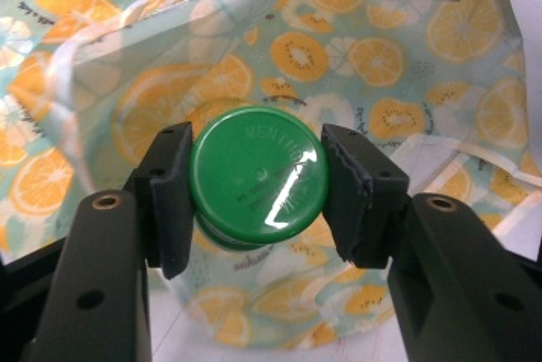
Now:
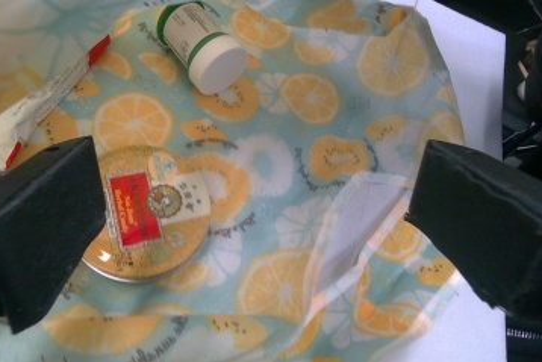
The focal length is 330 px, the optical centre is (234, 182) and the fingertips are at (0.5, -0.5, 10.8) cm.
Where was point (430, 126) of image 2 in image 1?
[492, 93]
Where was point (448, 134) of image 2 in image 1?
[510, 102]
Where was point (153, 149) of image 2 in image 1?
[240, 100]
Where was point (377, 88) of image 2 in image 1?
[444, 53]
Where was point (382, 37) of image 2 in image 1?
[456, 2]
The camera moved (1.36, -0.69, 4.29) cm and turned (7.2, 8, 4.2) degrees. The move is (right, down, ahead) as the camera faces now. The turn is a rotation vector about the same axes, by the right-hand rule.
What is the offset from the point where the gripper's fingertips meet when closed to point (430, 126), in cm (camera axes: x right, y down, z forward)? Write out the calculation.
In image 1: (492, 93)
Lens distortion: small, but the parallax is too slight for a reliable depth
Depth by eye ≈ 22.5 cm
Right of the camera = (x − centre x) × depth / focal length = (430 − 234) × 22.5 / 330 = 13.4 cm
Down from the camera = (y − centre y) × depth / focal length = (126 − 182) × 22.5 / 330 = -3.8 cm
From the fingertips = (right, down, depth) − fingertips = (13.4, -3.8, 22.5) − (0.5, -0.5, 10.8) = (12.9, -3.3, 11.7) cm
Between the fingers? no
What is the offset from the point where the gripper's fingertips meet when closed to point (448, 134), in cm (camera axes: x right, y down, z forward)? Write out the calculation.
In image 1: (510, 102)
Lens distortion: small
Without the rotation = (510, 102) rotated by (-7.2, -8, -4.2) degrees = (430, 134)
Shift in x = 430 − 448 = -18 px
Pixels from centre = 430 − 234 = 196 px
Depth = (focal length × move right − pixels from centre × move ahead) / shift = (330 × 1.36 − 196 × 4.29) / (-18) = (448.8 − 840.84) / (-18) = -392.04 / (-18) = 21.8 cm
Right of the camera ≈ 14.3 cm
Down from the camera ≈ -3.2 cm
From the fingertips = (right, down, depth) − fingertips = (14.3, -3.2, 21.8) − (0.5, -0.5, 10.8) = (13.8, -2.7, 11.0) cm
Between the fingers? no
